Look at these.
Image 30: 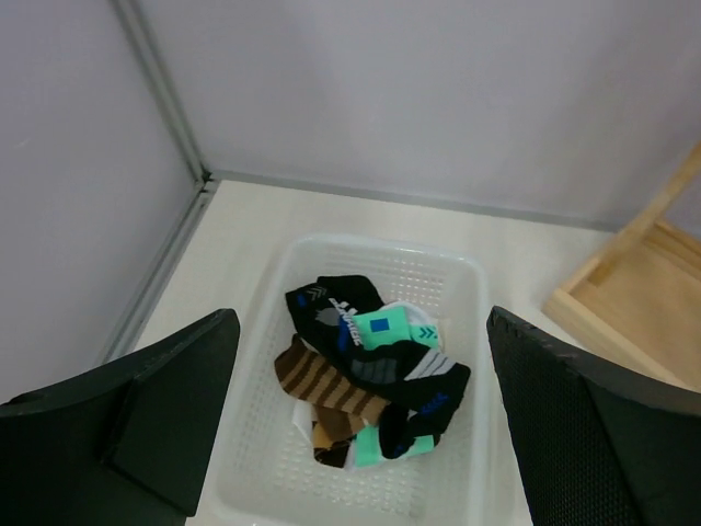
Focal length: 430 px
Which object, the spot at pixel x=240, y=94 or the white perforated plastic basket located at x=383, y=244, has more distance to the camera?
The spot at pixel x=240, y=94

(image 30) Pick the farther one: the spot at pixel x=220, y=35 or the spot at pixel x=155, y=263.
The spot at pixel x=155, y=263

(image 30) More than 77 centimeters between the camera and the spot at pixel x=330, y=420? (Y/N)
N

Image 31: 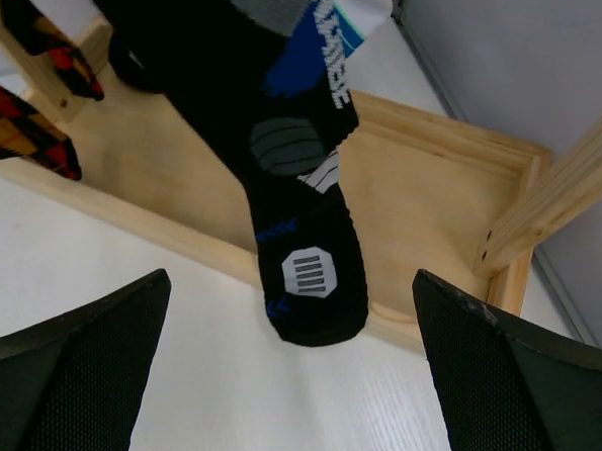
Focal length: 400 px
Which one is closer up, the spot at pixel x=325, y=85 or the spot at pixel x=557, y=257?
The spot at pixel x=325, y=85

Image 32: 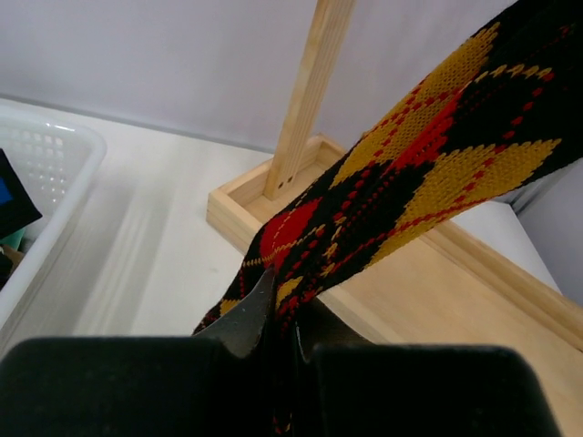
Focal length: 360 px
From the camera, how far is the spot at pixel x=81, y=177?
31.8 centimeters

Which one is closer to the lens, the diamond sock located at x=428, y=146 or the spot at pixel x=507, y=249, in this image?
The diamond sock located at x=428, y=146

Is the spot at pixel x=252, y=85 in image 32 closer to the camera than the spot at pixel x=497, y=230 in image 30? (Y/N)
Y

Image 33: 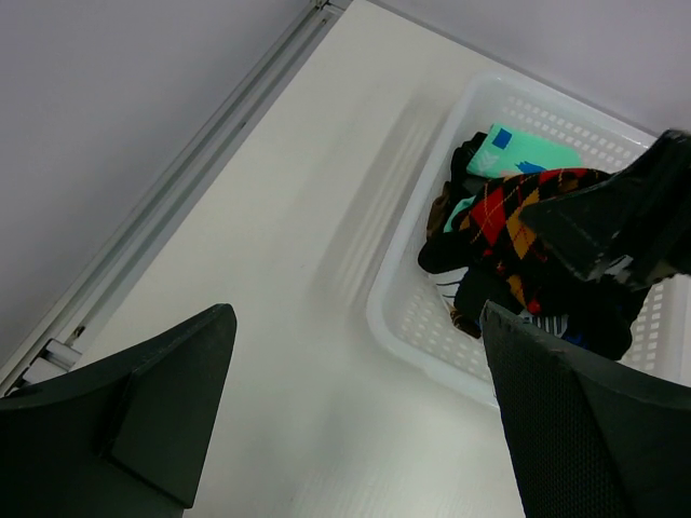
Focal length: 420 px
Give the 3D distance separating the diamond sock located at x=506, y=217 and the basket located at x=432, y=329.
14.1 centimeters

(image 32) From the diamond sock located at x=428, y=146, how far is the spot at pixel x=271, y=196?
41.1 centimeters

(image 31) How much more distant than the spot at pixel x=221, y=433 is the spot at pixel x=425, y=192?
9.4 centimeters

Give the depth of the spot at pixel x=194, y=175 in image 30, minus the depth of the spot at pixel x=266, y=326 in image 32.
72.1 centimeters

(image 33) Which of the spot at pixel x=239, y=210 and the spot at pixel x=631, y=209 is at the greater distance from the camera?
The spot at pixel x=239, y=210

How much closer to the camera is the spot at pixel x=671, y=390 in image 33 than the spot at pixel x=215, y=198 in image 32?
34.5 centimeters

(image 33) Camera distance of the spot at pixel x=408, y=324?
43.5 centimeters

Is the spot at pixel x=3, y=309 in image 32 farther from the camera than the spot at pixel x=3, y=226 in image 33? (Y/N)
N

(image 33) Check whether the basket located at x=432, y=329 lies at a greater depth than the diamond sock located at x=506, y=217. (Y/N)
Y

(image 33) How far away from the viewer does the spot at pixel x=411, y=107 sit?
56.3 centimeters

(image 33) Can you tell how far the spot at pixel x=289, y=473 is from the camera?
36.5 centimeters

